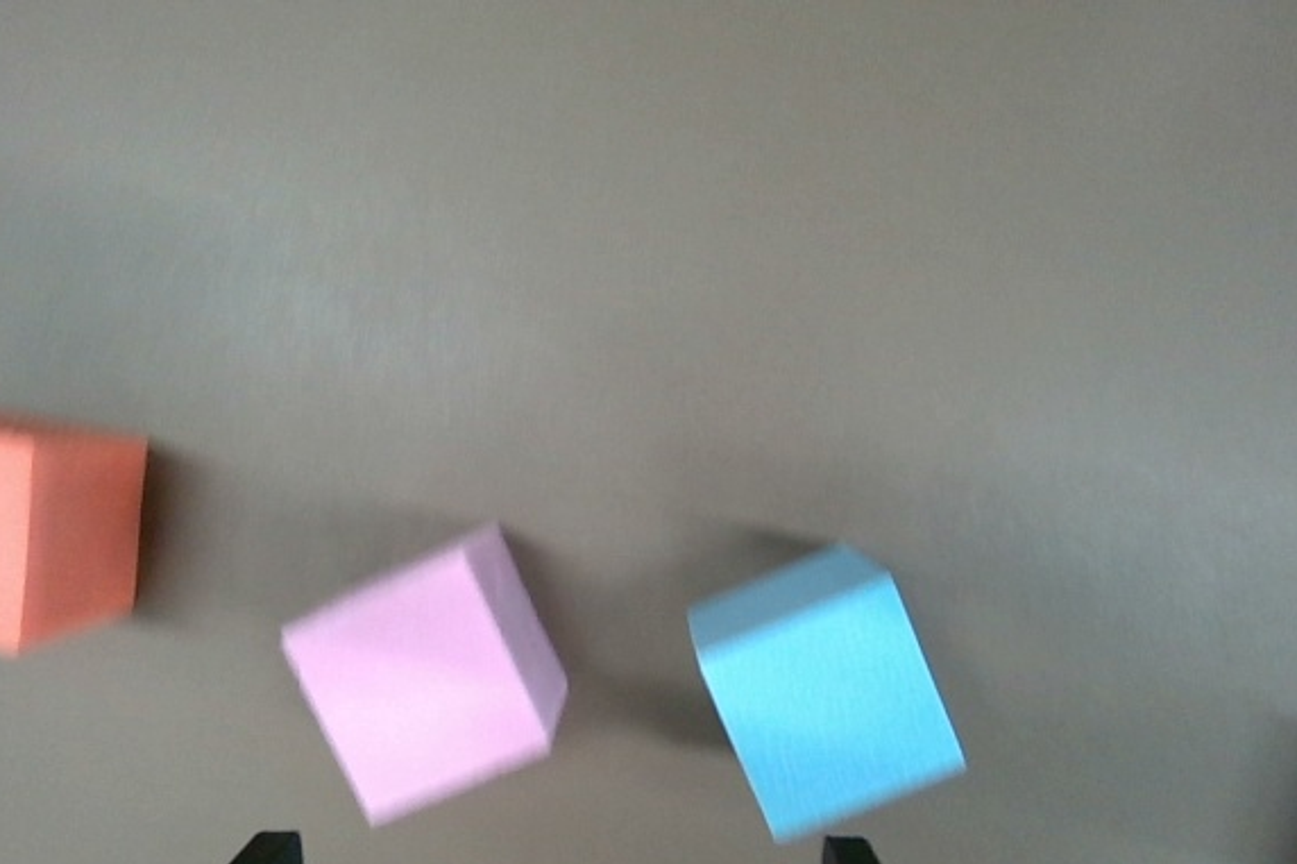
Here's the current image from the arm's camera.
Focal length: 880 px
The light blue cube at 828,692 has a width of 6.0 centimeters.
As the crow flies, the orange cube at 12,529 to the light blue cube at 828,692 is 23.9 centimeters.
